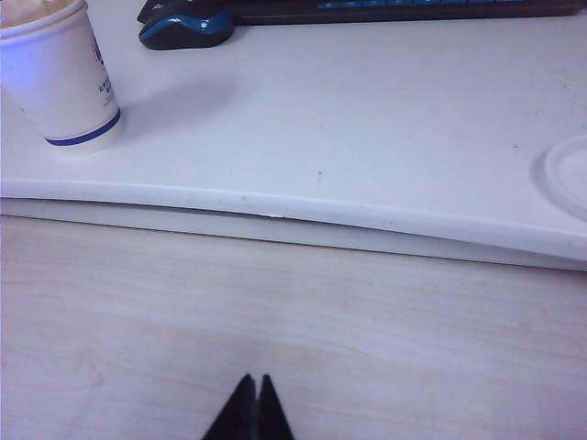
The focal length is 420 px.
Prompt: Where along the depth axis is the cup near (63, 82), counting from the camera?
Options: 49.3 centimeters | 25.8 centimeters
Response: 25.8 centimeters

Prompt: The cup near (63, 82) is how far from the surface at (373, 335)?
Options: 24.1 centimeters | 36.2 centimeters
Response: 24.1 centimeters

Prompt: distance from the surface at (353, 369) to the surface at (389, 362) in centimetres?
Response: 2.0 centimeters

